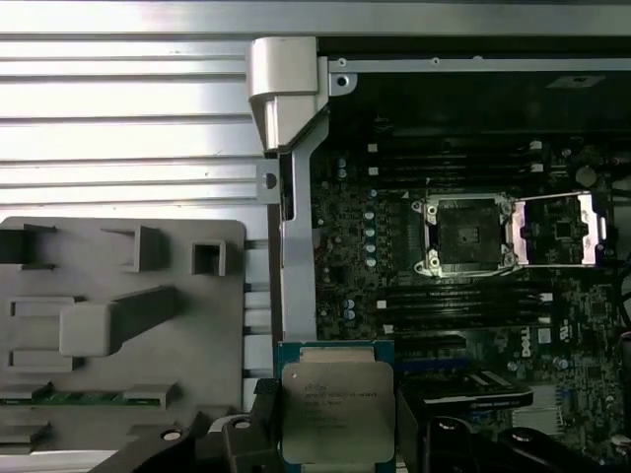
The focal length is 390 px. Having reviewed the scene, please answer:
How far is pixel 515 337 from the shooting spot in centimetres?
35.5

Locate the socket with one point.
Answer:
[468,236]

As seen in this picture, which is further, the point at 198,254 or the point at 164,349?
the point at 164,349

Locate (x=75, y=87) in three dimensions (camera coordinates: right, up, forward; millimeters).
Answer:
(-223, 144, 363)

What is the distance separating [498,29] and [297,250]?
0.338m

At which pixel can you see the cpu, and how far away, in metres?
[335, 408], 0.147 metres

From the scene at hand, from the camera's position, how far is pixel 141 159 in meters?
0.364

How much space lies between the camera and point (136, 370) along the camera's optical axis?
35.0 cm

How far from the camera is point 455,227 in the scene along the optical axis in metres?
0.352

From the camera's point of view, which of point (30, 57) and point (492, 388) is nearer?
point (492, 388)

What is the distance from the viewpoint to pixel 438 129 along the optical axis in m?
0.342

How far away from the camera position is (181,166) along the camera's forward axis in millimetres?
365

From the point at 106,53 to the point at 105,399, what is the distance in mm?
315

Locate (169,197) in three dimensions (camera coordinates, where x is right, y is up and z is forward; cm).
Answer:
(-13.5, 4.0, 36.4)

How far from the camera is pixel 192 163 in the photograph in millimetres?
366

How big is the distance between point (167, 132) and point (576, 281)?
40.6 cm

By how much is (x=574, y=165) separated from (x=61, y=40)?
0.496 metres

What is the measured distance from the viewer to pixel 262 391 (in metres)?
0.138

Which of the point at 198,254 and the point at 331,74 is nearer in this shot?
the point at 331,74
